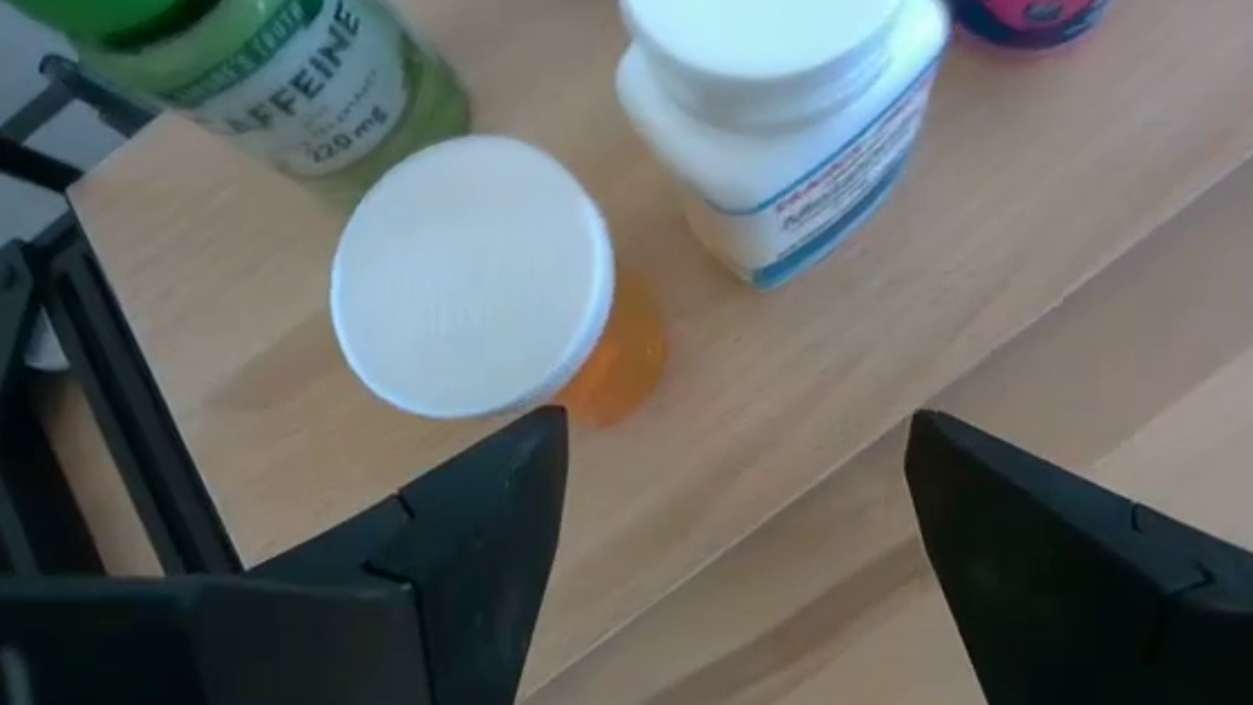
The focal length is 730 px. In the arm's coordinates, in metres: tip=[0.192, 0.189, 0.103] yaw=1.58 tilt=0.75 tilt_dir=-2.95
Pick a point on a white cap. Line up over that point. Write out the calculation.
White cap: pixel (479, 280)
Where the gripper would land: (763, 497)
Gap right in the picture ≈ -0.035 m
Gap up in the picture ≈ 0.021 m
Picture right, in the arm's axes = (cos(yaw), sin(yaw)) = (cos(1.58), sin(1.58)) = (-0.009, 1.000)
Picture up, in the arm's axes = (-sin(yaw), cos(yaw)) = (-1.000, -0.009)
Move = gap right * picture right + gap up * picture up = -0.035 * (-0.009, 1.000) + 0.021 * (-1.000, -0.009) = (-0.021, -0.035) m
New position = tip + move = (0.192, 0.189) + (-0.021, -0.035) = (0.171, 0.154) m
Length of the move = sqrt((-0.021)^2 + (-0.035)^2) = 0.041 m
Lined up already (within 0.02 m)? 0.041 >= 0.02, so no
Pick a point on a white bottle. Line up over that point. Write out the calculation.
White bottle: pixel (782, 68)
Where the gripper would land: (763, 497)
Gap right in the picture ≈ 0.010 m
Gap up in the picture ≈ 0.038 m
Picture right, in the arm's axes = (cos(yaw), sin(yaw)) = (cos(1.58), sin(1.58)) = (-0.009, 1.000)
Picture up, in the arm's axes = (-sin(yaw), cos(yaw)) = (-1.000, -0.009)
Move = gap right * picture right + gap up * picture up = 0.010 * (-0.009, 1.000) + 0.038 * (-1.000, -0.009) = (-0.038, 0.010) m
New position = tip + move = (0.192, 0.189) + (-0.038, 0.010) = (0.154, 0.199) m
Length of the move = sqrt((-0.038)^2 + 0.010^2) = 0.039 m
Lined up already (within 0.02 m)? 0.039 >= 0.02, so no
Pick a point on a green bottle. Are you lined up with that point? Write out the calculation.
Green bottle: pixel (224, 14)
Where the gripper would land: (763, 497)
Gap right in the picture ≈ -0.077 m
Gap up in the picture ≈ 0.066 m
Picture right, in the arm's axes = (cos(yaw), sin(yaw)) = (cos(1.58), sin(1.58)) = (-0.009, 1.000)
Picture up, in the arm's axes = (-sin(yaw), cos(yaw)) = (-1.000, -0.009)
Move = gap right * picture right + gap up * picture up = -0.077 * (-0.009, 1.000) + 0.066 * (-1.000, -0.009) = (-0.065, -0.078) m
New position = tip + move = (0.192, 0.189) + (-0.065, -0.078) = (0.127, 0.111) m
Length of the move = sqrt((-0.065)^2 + (-0.078)^2) = 0.102 m
Lined up (within 0.02 m)? 0.102 >= 0.02, so no
